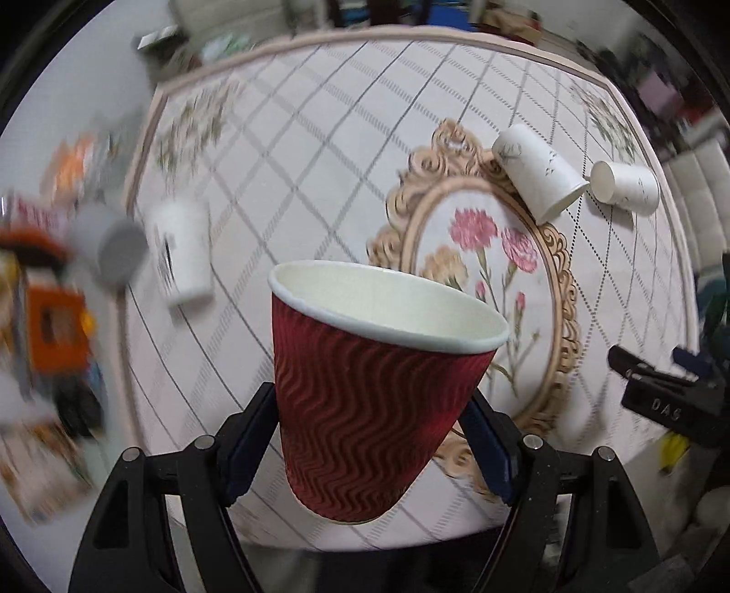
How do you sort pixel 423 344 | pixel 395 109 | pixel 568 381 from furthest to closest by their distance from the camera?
pixel 395 109 > pixel 568 381 > pixel 423 344

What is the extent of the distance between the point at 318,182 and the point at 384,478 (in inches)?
9.93

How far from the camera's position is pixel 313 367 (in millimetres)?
71

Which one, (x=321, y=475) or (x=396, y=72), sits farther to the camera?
(x=396, y=72)

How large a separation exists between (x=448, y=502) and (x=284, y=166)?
1.251ft

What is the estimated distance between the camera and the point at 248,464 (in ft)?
0.241

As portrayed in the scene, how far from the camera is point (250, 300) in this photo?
245mm

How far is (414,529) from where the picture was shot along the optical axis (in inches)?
8.77

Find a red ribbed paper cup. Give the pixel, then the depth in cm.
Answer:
(365, 406), 7.0 cm

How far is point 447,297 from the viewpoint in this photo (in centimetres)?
13.8

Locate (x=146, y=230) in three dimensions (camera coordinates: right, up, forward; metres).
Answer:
(-0.201, 0.073, 0.190)

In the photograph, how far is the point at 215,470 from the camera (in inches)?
2.46

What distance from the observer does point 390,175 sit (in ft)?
0.815

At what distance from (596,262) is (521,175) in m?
0.141

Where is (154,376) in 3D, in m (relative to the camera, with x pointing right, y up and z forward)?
(-0.239, -0.075, 0.243)

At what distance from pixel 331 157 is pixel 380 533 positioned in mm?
391

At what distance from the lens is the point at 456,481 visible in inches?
8.91

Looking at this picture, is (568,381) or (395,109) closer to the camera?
(568,381)
